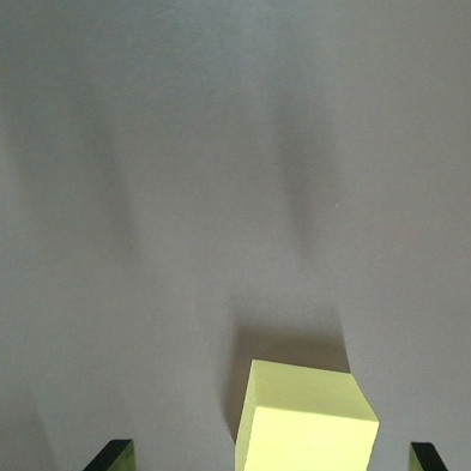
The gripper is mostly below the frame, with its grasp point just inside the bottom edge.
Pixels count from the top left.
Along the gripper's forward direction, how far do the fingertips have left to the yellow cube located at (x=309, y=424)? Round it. 6 centimetres
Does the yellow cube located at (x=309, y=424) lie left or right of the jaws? right
